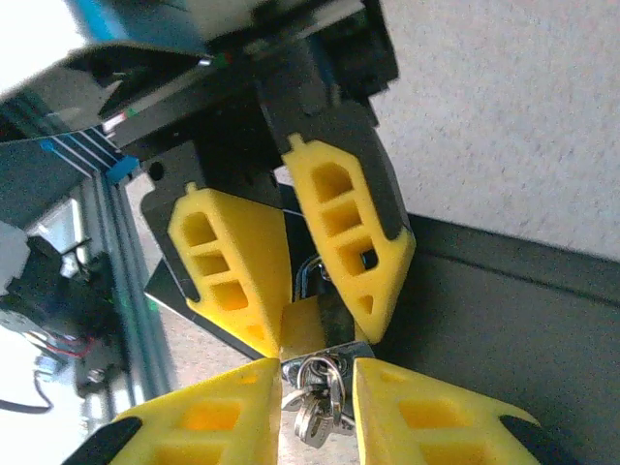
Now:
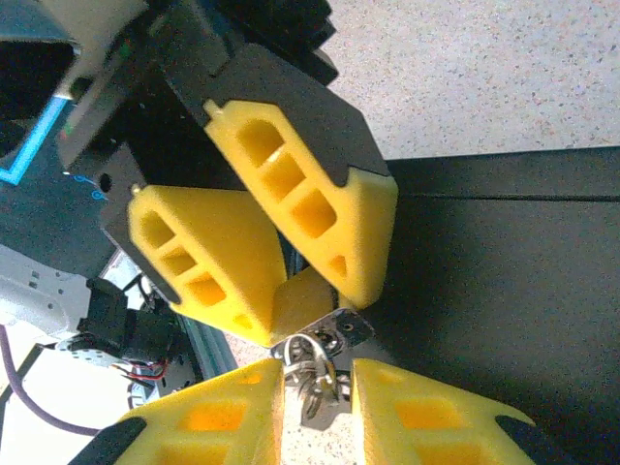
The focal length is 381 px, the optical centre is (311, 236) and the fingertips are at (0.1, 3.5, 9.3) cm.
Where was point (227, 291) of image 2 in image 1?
[249, 300]
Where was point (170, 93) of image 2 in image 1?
[252, 111]
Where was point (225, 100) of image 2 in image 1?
[311, 138]
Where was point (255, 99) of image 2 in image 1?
[340, 147]
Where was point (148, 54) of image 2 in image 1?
[245, 73]
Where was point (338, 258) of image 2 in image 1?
[367, 297]
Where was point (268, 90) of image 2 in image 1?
[355, 143]
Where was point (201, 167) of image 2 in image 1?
[241, 175]
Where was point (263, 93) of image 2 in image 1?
[349, 144]
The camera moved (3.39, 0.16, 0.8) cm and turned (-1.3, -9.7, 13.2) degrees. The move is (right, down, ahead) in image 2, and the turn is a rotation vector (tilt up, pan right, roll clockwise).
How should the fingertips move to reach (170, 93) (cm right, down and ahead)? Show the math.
Same point in image 1: (252, 111)
Lens distortion: small
Without the rotation = (252, 111) rotated by (1.3, 9.7, -13.2) degrees = (289, 113)
Parallax in x = 289 - 170 = 119 px
Pixels from centre = 289 - 311 = -22 px
Depth = (focal length · move right - pixels from centre · move ahead) / parallax = (381 · 3.39 - (-22) · 0.8) / 119 = (1291.59 - (-17.6)) / 119 = 1309.19 / 119 = 11.0 cm
Right of the camera = (x - centre x) · depth / focal length = (170 - 311) · 11.0 / 381 = -4.1 cm
Down from the camera = (y - centre y) · depth / focal length = (93 - 236) · 11.0 / 381 = -4.1 cm
Offset = (right, down, depth) - fingertips = (-4.1, -4.1, 11.0) - (0.1, 3.5, 9.3) = (-4.2, -7.6, 1.7) cm
Between the fingers? no
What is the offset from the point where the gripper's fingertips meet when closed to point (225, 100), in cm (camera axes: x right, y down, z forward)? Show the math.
Same point in image 1: (311, 138)
Lens distortion: small
Without the rotation = (311, 138) rotated by (1.3, 9.7, -13.2) degrees = (352, 123)
Parallax in x = 352 - 225 = 127 px
Pixels from centre = 352 - 311 = 41 px
Depth = (focal length · move right - pixels from centre · move ahead) / parallax = (381 · 3.39 - 41 · 0.8) / 127 = (1291.59 - 32.8) / 127 = 1258.79 / 127 = 9.9 cm
Right of the camera = (x - centre x) · depth / focal length = (225 - 311) · 9.9 / 381 = -2.2 cm
Down from the camera = (y - centre y) · depth / focal length = (100 - 236) · 9.9 / 381 = -3.5 cm
Offset = (right, down, depth) - fingertips = (-2.2, -3.5, 9.9) - (0.1, 3.5, 9.3) = (-2.3, -7.0, 0.6) cm
Between the fingers? no
